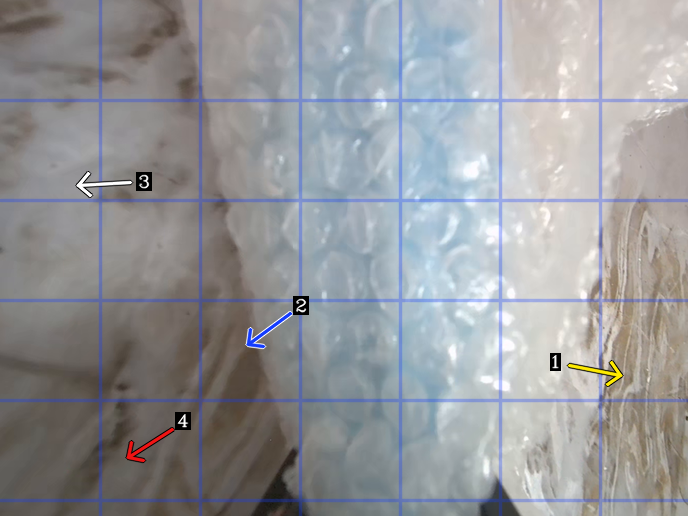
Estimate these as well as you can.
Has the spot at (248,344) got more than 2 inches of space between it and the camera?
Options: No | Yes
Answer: Yes
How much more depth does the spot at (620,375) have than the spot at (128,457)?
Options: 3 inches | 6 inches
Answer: 3 inches
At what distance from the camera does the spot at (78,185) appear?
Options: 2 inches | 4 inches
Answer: 4 inches
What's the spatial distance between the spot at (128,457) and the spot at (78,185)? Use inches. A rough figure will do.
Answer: 2 inches
